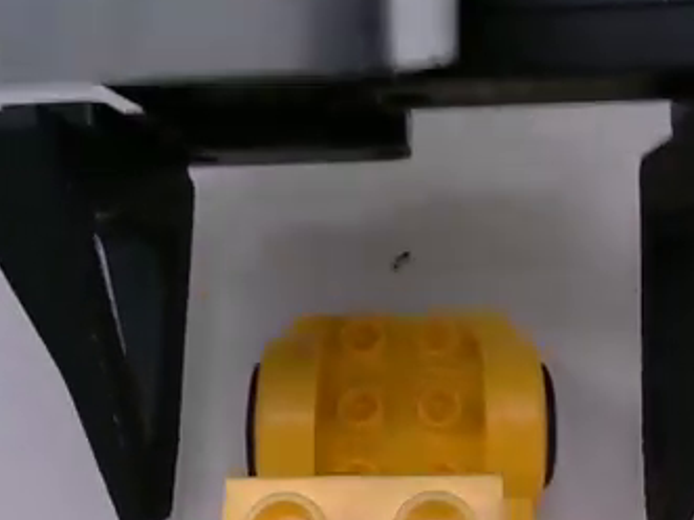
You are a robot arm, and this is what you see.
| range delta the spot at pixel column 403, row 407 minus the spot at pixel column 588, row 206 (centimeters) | -5.6 |
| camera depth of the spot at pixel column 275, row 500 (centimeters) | 8.9 |
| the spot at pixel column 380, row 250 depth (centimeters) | 21.3 |
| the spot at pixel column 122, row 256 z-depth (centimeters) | 17.0 |
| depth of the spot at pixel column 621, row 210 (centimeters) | 21.6 |
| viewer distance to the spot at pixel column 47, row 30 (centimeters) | 6.2 |
